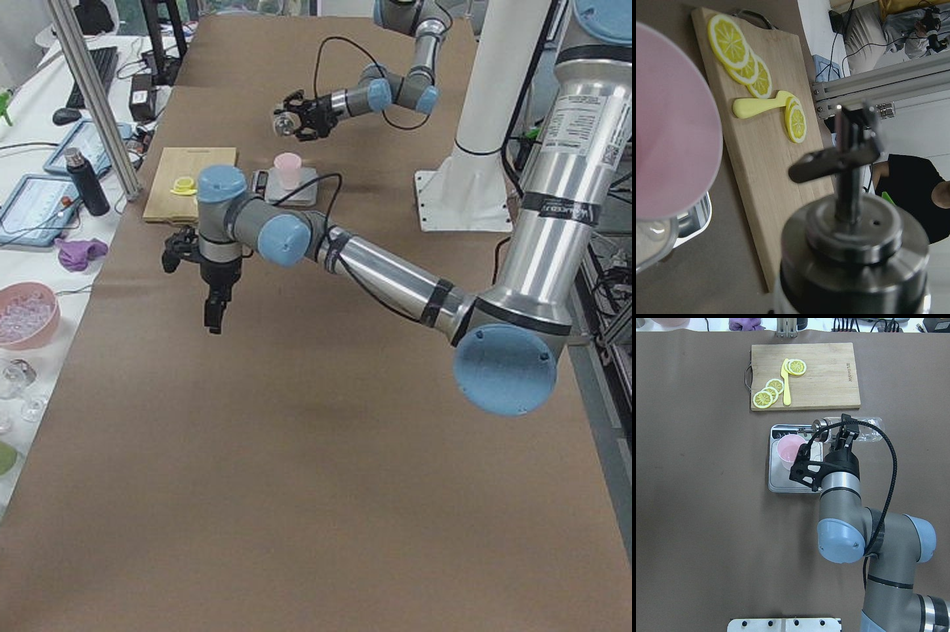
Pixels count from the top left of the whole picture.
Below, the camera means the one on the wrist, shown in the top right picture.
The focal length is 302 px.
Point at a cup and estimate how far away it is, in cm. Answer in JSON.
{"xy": [650, 130], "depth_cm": 16.2}
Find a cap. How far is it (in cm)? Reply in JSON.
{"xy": [849, 236], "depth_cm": 16.8}
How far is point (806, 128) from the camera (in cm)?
49.8
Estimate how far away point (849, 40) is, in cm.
138.2
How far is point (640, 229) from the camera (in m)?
0.195
